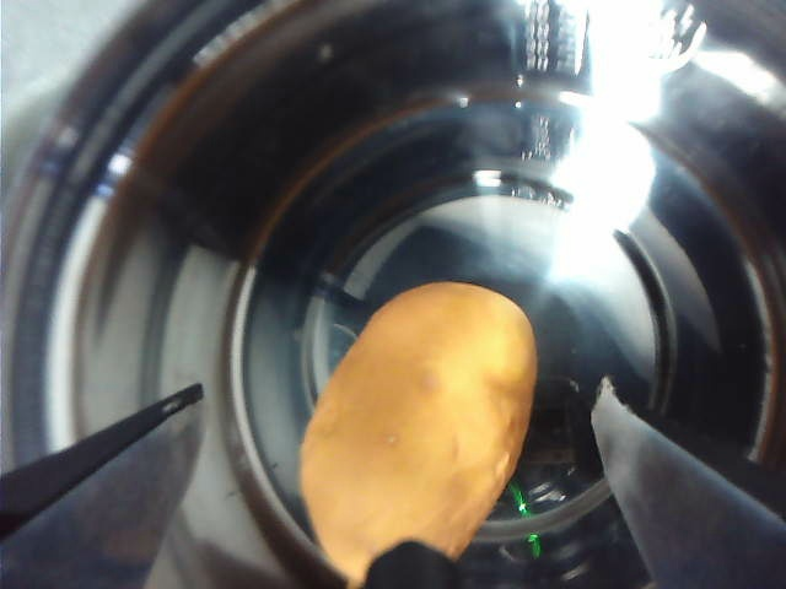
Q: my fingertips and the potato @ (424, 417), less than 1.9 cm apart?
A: yep
